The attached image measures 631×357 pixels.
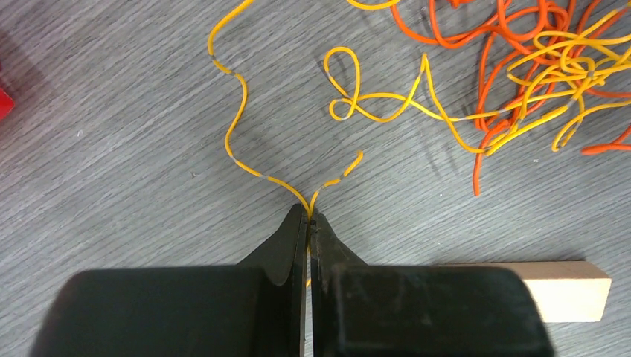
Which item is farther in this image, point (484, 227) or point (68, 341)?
point (484, 227)

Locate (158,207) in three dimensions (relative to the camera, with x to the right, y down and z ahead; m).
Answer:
(-0.076, 0.013, 0.154)

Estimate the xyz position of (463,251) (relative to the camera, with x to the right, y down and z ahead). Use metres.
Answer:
(0.072, 0.035, 0.156)

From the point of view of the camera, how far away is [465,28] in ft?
0.416

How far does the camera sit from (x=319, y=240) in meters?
0.102

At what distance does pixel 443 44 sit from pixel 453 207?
71 millimetres

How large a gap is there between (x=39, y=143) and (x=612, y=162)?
10.18 inches

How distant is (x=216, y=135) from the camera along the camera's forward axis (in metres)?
0.142

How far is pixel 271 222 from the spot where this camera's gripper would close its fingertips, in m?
0.019

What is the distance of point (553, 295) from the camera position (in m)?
0.146

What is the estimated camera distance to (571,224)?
15.0 centimetres

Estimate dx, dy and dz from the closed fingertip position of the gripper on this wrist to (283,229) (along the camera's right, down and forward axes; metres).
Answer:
(-0.008, 0.000, -0.035)

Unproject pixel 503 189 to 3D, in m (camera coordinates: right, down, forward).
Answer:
(0.086, 0.005, 0.146)

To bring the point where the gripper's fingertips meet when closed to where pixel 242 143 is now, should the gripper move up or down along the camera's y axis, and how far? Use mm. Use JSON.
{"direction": "up", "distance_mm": 34}

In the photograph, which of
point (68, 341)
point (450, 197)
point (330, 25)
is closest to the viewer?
point (68, 341)

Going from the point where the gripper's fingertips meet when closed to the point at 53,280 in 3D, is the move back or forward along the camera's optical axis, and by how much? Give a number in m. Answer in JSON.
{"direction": "forward", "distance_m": 0.019}

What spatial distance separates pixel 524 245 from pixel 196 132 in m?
0.164

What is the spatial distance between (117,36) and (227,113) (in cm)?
5.3

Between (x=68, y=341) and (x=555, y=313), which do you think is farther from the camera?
(x=555, y=313)

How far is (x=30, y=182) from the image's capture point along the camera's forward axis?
0.498 feet

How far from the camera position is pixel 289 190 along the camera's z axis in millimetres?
149

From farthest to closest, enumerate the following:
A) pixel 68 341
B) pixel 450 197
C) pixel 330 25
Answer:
pixel 450 197 > pixel 330 25 > pixel 68 341

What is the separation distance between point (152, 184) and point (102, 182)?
24mm

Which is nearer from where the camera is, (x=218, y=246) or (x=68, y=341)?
(x=68, y=341)

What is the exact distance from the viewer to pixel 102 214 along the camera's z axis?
6.13 inches

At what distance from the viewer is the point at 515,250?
0.155 m

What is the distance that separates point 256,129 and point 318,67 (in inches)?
1.48
